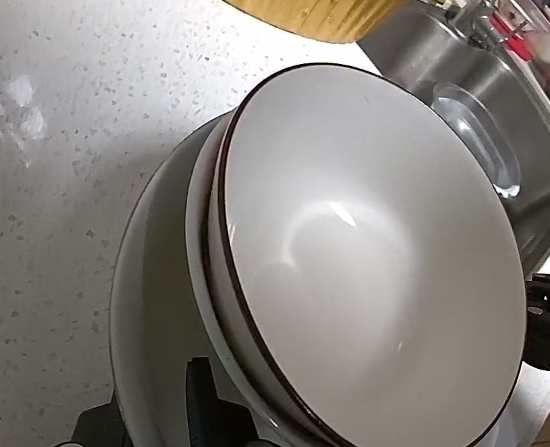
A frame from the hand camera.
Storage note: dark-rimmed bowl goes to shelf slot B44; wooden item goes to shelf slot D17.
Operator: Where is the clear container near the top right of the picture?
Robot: In the metal sink
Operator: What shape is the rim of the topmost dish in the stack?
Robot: The rim is round, looking like an oval from this angle.
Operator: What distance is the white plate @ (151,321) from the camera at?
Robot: Roughly 115 mm.
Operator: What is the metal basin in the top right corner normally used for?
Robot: It is a sink, normally used for washing things such as dishes.
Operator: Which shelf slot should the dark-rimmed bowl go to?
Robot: The dark-rimmed bowl should go to shelf slot B44.
